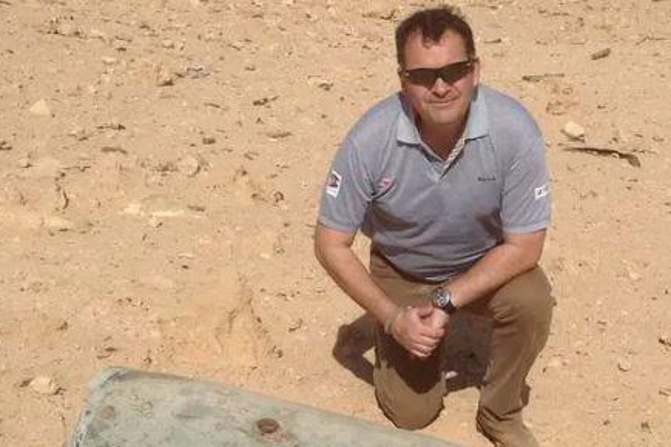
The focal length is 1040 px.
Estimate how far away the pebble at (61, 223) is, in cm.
461.7
